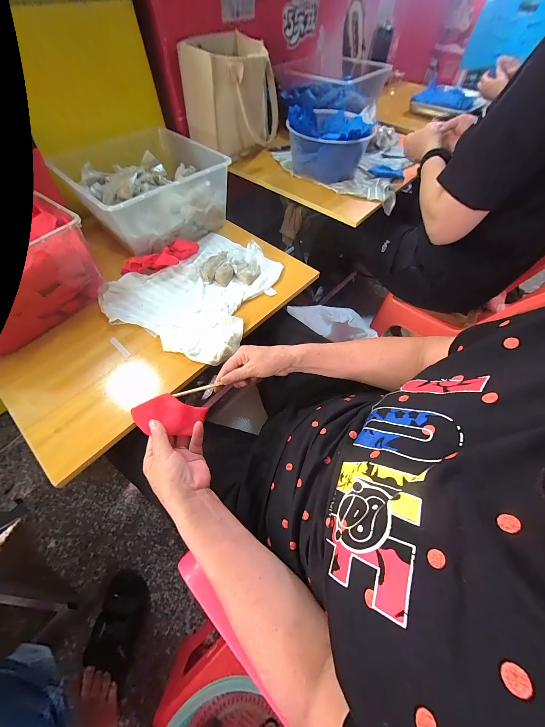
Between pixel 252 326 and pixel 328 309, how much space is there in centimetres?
44.1

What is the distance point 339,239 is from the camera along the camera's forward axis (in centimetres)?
104.8

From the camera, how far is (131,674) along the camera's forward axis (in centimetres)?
58.0

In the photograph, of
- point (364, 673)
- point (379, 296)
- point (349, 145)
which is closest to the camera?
point (364, 673)

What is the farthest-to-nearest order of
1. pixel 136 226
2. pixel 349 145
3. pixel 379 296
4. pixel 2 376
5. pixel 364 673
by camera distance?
pixel 379 296, pixel 349 145, pixel 136 226, pixel 2 376, pixel 364 673

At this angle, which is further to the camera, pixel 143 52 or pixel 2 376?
pixel 143 52

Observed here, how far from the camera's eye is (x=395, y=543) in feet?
0.56

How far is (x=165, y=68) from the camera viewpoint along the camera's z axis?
0.66 m

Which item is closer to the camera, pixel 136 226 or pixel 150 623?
pixel 136 226

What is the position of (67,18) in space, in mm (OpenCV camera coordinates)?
(-399, -671, 497)

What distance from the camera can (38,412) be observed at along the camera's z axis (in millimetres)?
402

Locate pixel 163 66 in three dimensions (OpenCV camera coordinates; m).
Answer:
(-0.278, -0.760, 0.653)

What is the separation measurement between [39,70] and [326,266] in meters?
1.05

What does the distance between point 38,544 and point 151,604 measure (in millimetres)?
391

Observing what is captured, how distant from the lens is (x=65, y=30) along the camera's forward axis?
19.91 inches

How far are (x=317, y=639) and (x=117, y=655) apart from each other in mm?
675

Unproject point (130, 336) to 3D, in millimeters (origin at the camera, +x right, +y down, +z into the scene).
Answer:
(-266, -50, 478)

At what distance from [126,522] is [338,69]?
195.7cm

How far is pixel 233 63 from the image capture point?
59.7cm

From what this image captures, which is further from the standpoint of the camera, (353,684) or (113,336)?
(113,336)

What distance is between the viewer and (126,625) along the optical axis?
621mm

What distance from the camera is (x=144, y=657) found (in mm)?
601

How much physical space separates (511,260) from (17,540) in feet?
5.07
